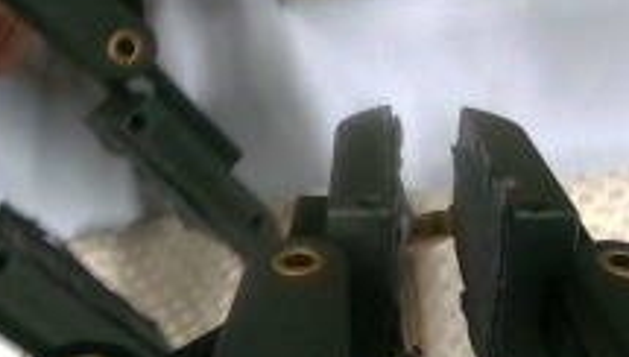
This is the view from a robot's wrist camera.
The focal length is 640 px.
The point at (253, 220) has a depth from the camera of 11.4 cm.
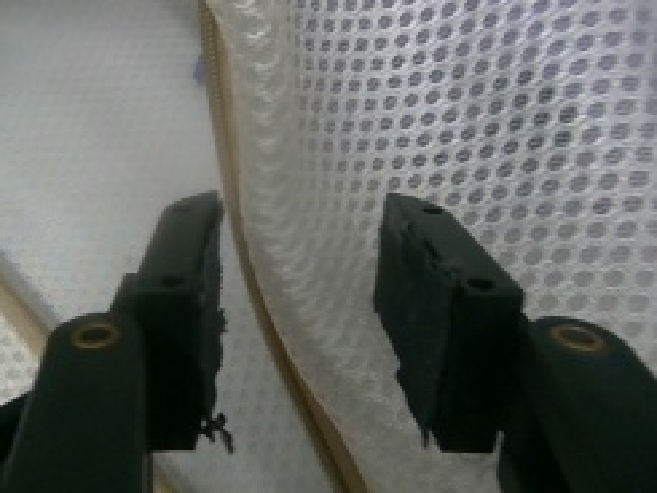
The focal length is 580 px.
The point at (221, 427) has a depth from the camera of 13.4 cm.
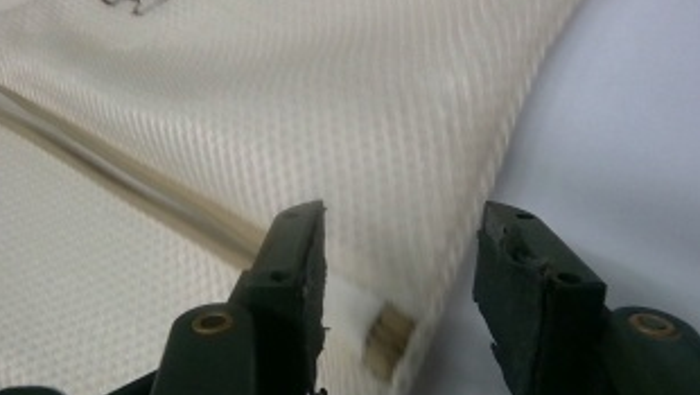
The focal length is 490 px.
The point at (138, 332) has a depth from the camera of 15.4 cm.
